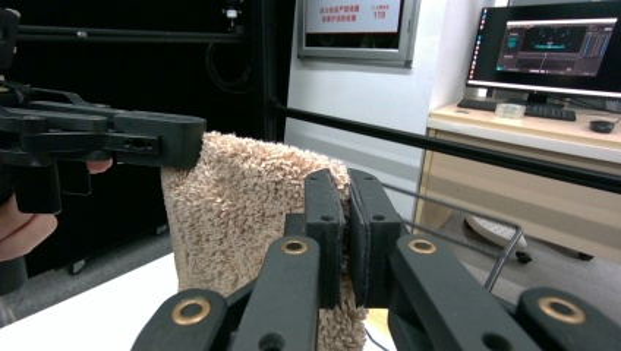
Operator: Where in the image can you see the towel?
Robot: (242,212)
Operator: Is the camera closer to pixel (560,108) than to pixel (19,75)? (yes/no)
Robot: No.
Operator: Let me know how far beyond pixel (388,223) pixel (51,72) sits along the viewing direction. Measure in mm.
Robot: 957 millimeters.
